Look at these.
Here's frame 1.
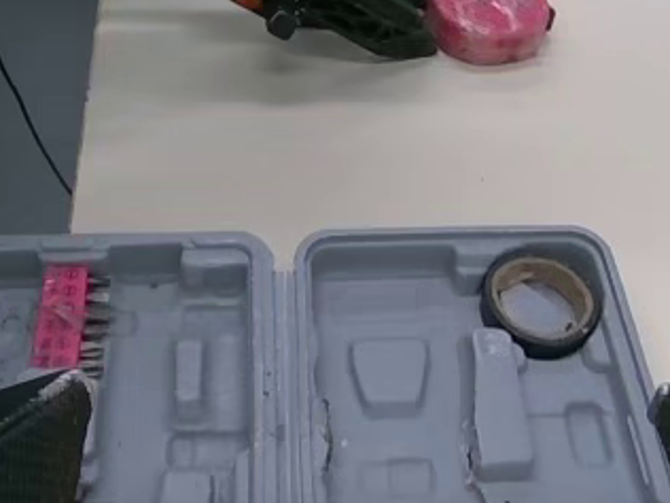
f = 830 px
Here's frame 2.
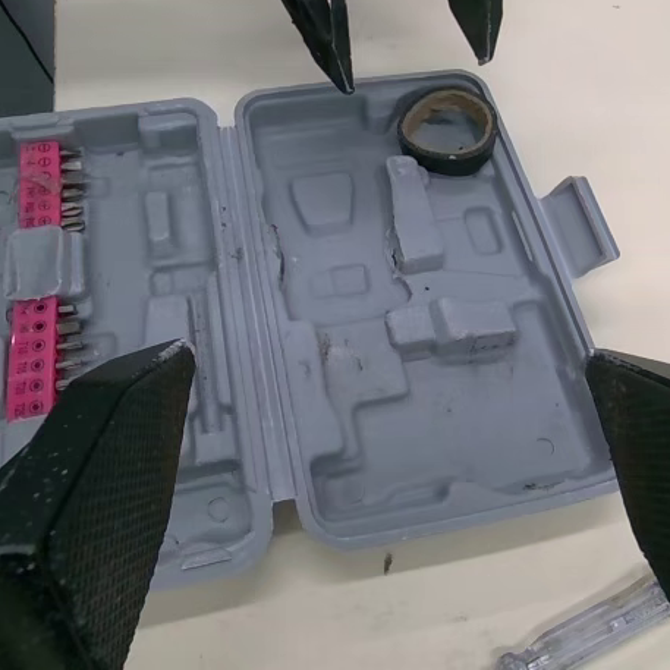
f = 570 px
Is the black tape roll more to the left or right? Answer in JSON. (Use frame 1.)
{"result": "right"}
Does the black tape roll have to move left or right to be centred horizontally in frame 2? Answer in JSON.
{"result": "left"}
